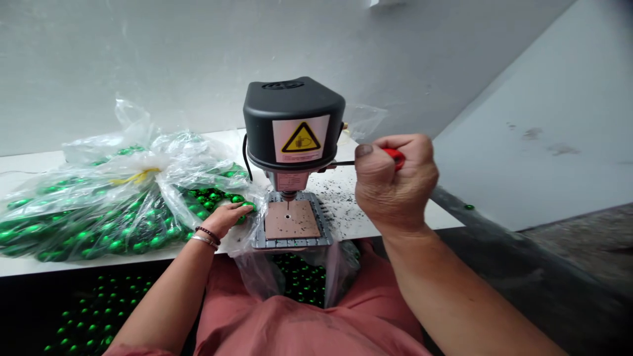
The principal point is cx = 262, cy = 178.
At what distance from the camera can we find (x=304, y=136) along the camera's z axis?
0.112m

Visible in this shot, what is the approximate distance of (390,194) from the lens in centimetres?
12.6

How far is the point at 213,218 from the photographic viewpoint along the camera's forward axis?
0.975ft

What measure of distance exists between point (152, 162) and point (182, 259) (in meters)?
0.291

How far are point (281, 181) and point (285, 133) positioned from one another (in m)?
0.100

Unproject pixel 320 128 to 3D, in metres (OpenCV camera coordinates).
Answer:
(0.041, -0.047, 0.110)

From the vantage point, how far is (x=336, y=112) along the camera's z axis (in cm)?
11.8

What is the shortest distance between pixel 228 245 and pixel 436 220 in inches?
18.54

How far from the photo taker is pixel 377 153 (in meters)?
0.122

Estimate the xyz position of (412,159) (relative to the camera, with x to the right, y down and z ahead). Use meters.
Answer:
(0.117, -0.019, 0.121)

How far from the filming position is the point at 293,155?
0.126 m

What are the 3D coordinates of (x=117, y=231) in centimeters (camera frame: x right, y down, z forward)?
(-29.8, 14.5, 31.5)

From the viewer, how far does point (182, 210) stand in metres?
0.335

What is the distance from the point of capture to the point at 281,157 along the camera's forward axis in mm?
129

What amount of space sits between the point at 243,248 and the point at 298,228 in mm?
123

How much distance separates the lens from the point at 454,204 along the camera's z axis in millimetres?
1101
